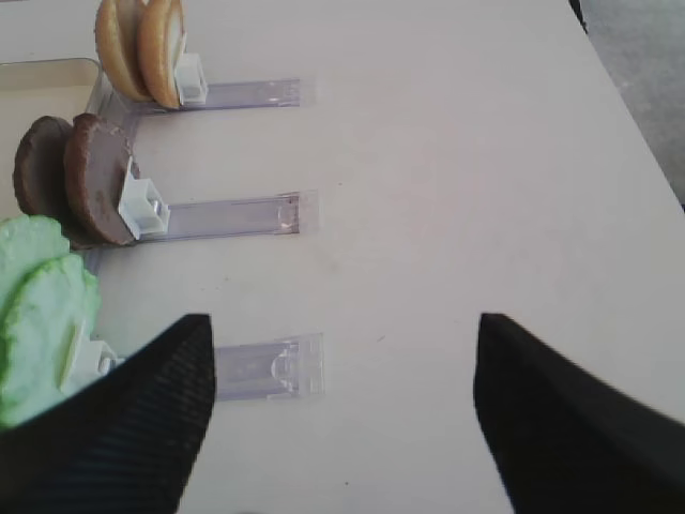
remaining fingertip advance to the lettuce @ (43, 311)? about 13.2 cm
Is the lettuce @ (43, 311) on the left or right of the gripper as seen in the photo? left
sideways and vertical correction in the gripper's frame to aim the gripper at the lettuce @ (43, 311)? 15.2 cm to the left, 6.4 cm down
